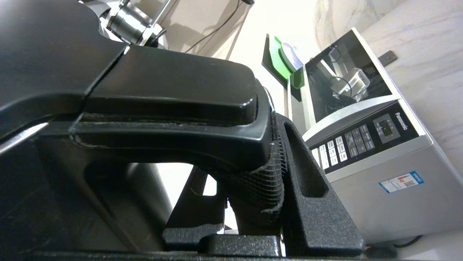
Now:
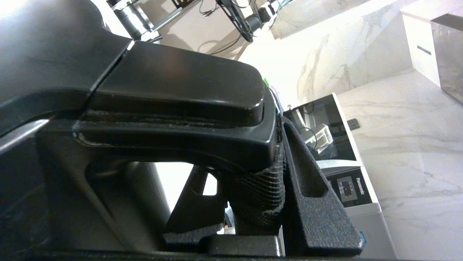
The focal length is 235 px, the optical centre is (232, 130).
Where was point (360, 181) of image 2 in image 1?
[401, 116]
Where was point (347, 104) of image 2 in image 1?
[378, 38]
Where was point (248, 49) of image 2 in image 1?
[250, 12]
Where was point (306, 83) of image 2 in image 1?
[325, 29]
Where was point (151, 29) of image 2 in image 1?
[150, 25]
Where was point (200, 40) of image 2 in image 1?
[203, 23]
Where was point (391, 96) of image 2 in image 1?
[431, 11]
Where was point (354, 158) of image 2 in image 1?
[389, 92]
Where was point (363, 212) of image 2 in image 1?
[410, 149]
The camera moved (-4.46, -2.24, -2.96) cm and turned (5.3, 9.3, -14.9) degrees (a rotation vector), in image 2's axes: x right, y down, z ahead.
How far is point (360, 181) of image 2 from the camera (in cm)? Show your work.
Same point in image 1: (401, 116)
Lens distortion: small
With the camera's turn undone = (401, 116) rotated by (-5.3, -9.3, 14.9) degrees = (345, 173)
Disparity in x = 345 - 360 = -15 px
Pixels from centre = 345 - 232 = 113 px
Depth = (focal length * move right - pixels from centre * move ahead) / disparity = (235 * (-4.46) - 113 * (-2.96)) / (-15) = (-1048.1 - (-334.48)) / (-15) = -713.62 / (-15) = 47.6 cm
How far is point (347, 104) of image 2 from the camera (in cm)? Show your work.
Same point in image 1: (378, 38)
Lens distortion: small
With the camera's turn undone = (378, 38) rotated by (-5.3, -9.3, 14.9) degrees = (341, 100)
Disparity in x = 341 - 347 = -6 px, too small to triangulate
Depth: about 127.6 cm
